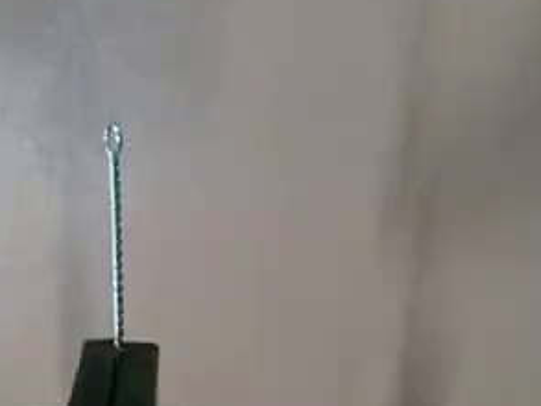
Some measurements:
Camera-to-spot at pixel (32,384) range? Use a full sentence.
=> The distance from the camera to the spot at pixel (32,384) is 27.5 centimetres.
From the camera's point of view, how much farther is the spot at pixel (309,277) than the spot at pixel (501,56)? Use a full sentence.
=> The depth of the spot at pixel (309,277) minus the depth of the spot at pixel (501,56) comes out to 3.7 centimetres.
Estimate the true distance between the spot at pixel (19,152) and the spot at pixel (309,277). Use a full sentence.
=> In the real scene, the spot at pixel (19,152) and the spot at pixel (309,277) are separated by 10.7 centimetres, point to point.
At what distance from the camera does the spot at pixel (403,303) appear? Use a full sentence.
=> The spot at pixel (403,303) is at a depth of 22.1 centimetres.
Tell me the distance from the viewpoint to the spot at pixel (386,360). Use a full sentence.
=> The camera sees the spot at pixel (386,360) at a depth of 23.0 centimetres.
